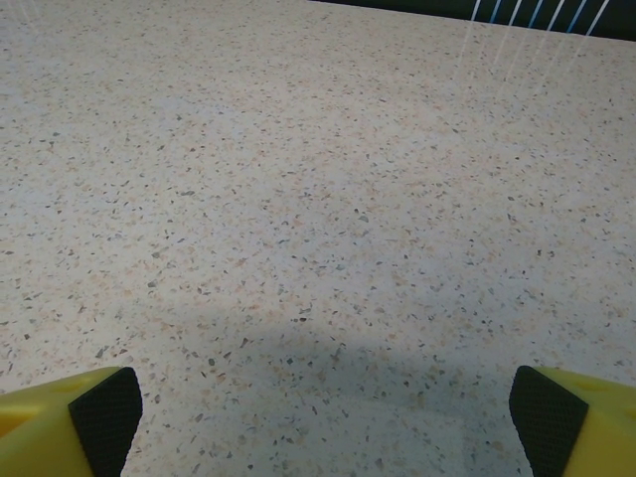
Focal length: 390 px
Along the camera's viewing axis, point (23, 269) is 18.9 centimetres out.
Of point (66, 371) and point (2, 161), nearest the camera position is point (66, 371).
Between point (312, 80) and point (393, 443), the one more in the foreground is point (393, 443).
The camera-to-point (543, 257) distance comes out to 20.5 centimetres.
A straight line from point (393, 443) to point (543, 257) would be 12.7 centimetres long.
